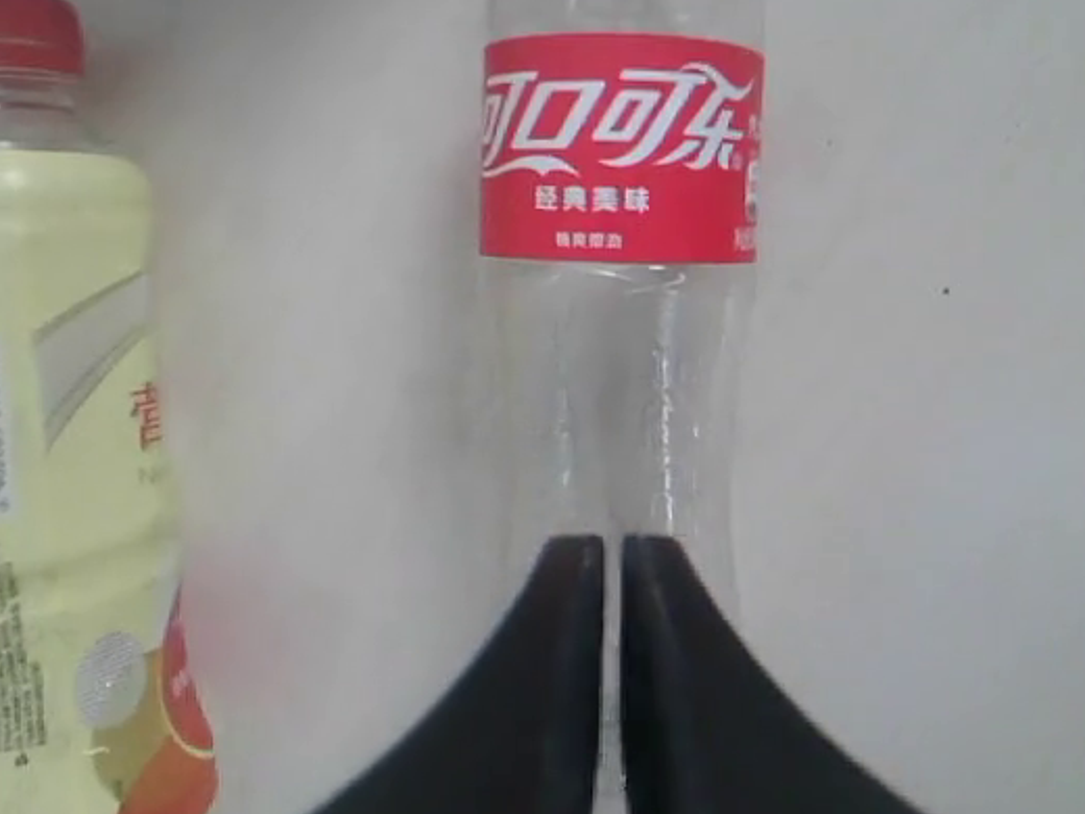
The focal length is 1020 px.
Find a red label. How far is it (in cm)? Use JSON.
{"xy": [622, 136], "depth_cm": 19.9}
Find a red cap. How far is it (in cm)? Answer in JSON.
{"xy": [1, 26], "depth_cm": 22.0}
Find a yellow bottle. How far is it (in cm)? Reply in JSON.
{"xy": [80, 739], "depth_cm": 22.2}
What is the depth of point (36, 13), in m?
0.23
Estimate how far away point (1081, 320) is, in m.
0.27
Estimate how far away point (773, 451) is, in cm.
27.1
